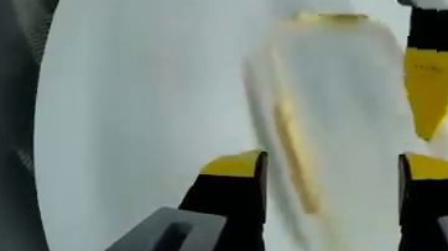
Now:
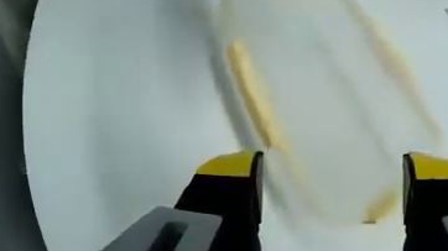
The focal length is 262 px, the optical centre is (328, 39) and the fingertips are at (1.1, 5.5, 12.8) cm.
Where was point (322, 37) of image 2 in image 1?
[368, 86]
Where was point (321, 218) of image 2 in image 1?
out of view
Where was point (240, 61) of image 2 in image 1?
[282, 104]
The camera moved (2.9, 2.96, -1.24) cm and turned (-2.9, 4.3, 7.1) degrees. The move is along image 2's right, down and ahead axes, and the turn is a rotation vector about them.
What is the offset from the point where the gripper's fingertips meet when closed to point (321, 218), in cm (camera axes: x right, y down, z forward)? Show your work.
Same point in image 1: out of view, so can't triangulate
Depth by eye ≈ 15.9 cm
Right of the camera ≈ -0.5 cm
Down from the camera ≈ 13.1 cm
From the fingertips = (right, down, depth) - fingertips = (-0.5, 13.1, 15.9) - (1.1, 5.5, 12.8) = (-1.6, 7.6, 3.1) cm
Would closing now pinch that exact spot? no
